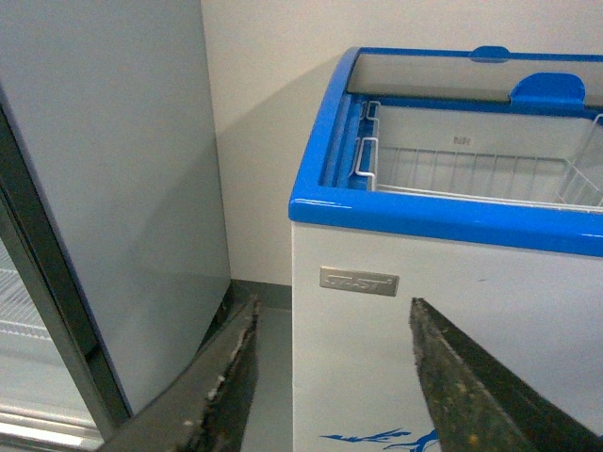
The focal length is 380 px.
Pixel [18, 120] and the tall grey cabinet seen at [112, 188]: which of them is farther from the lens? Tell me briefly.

The tall grey cabinet seen at [112, 188], I'd say.

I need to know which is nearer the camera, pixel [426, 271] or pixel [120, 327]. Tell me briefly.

Pixel [426, 271] is closer to the camera.

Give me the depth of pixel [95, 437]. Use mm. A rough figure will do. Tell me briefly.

Maybe 727 millimeters.

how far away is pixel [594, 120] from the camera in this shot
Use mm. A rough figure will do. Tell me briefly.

Its depth is about 681 millimeters.

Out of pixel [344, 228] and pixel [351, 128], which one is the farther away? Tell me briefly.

Pixel [351, 128], by depth.

